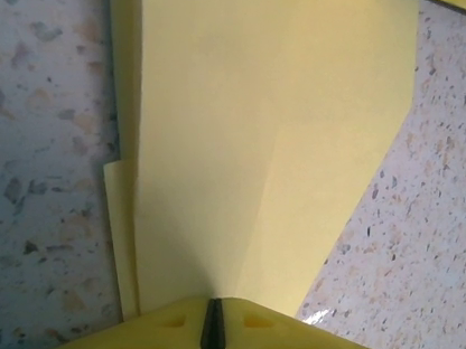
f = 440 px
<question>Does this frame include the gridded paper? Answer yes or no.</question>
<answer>no</answer>
